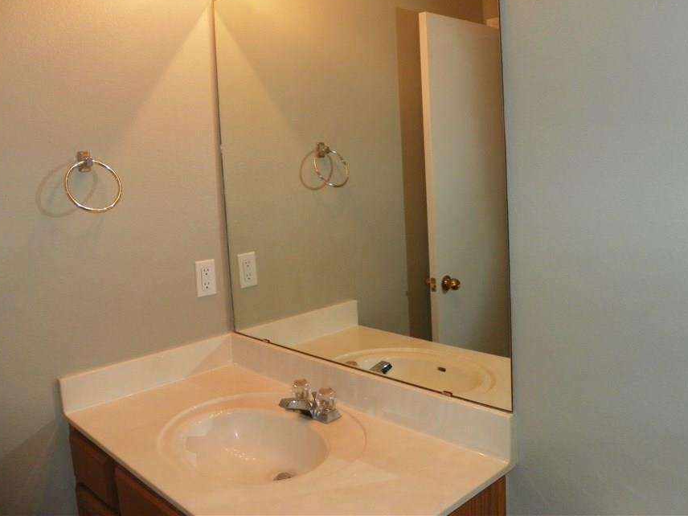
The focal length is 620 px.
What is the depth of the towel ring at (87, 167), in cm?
170.0
